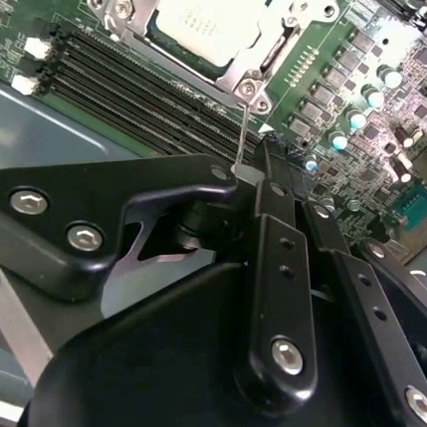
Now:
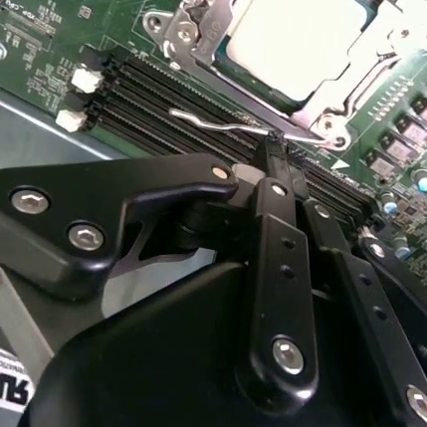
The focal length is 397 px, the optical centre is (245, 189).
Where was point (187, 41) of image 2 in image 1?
[124, 15]
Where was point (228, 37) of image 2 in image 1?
[157, 11]
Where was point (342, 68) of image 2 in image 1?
[255, 37]
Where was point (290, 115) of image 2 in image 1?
[215, 81]
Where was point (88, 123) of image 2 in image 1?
[40, 88]
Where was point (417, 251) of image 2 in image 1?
[344, 212]
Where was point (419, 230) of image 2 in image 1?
[343, 191]
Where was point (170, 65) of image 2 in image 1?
[111, 37]
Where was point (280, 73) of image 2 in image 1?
[203, 42]
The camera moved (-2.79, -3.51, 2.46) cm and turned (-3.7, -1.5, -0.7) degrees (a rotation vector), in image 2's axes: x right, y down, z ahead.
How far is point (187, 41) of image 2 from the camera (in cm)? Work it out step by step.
In image 1: (124, 15)
Lens distortion: small
With the camera's turn undone = (124, 15) rotated by (3.7, 1.5, 0.7) degrees = (134, -16)
Shift in y = -16 − 41 = -57 px
Pixels from centre = -16 − 189 = -205 px
Depth = (focal length × move down − pixels from centre × move ahead) ÷ shift = (397 × (-3.51) − (-205) × 2.46) ÷ (-57) = (-1393.47 − (-504.3)) ÷ (-57) = -889.17 ÷ (-57) = 15.6 cm
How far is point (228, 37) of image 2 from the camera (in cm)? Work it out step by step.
In image 1: (157, 11)
Lens distortion: small
With the camera's turn undone = (157, 11) rotated by (3.7, 1.5, 0.7) degrees = (168, -21)
Shift in x = 168 − 228 = -60 px
Pixels from centre = 168 − 245 = -77 px
Depth = (focal length × move right − pixels from centre × move ahead) ÷ shift = (397 × (-2.79) − (-77) × 2.46) ÷ (-60) = (-1107.63 − (-189.42)) ÷ (-60) = -918.21 ÷ (-60) = 15.3 cm
